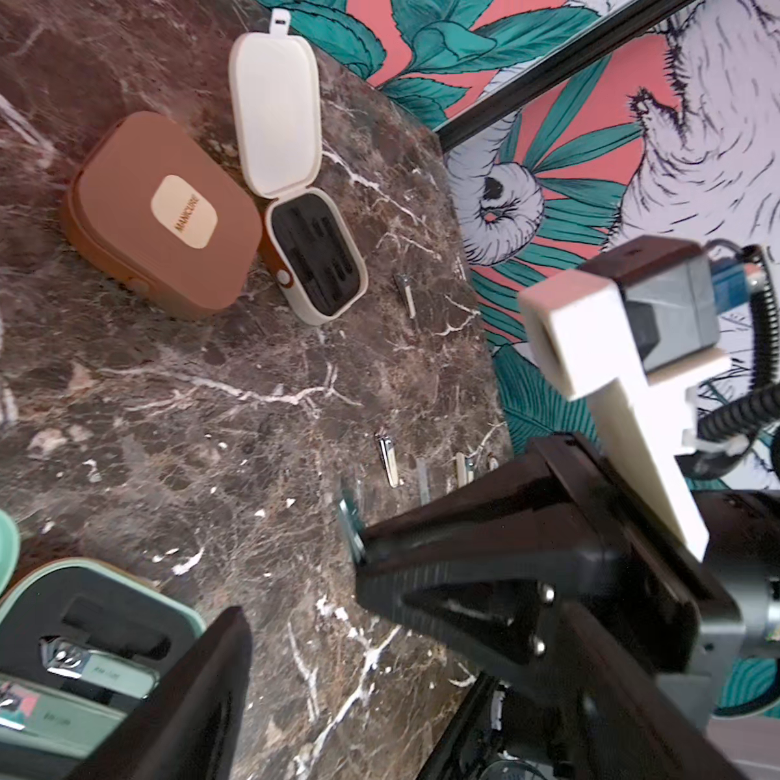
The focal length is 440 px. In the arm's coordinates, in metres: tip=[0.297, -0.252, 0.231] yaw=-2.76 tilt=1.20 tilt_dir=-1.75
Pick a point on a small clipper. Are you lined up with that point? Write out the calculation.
Small clipper: pixel (69, 659)
Going straight down, the gripper lands at: (50, 612)
Error right in the image: about 0.013 m
Error up in the image: about -0.019 m
Image right, in the arm's axes = (cos(yaw), sin(yaw)) = (cos(-2.76), sin(-2.76)) = (-0.928, -0.372)
Image up, in the arm's axes = (-sin(yaw), cos(yaw)) = (0.372, -0.928)
Move = error right * image right + error up * image up = 0.013 * (-0.928, -0.372) + (-0.019) * (0.372, -0.928) = (-0.019, 0.013) m
Goal = tip + move = (0.297, -0.252) + (-0.019, 0.013) = (0.278, -0.239) m
Distance to move = sqrt((-0.019)^2 + 0.013^2) = 0.023 m
Lined up (within 0.02 m)? 0.023 >= 0.02, so no
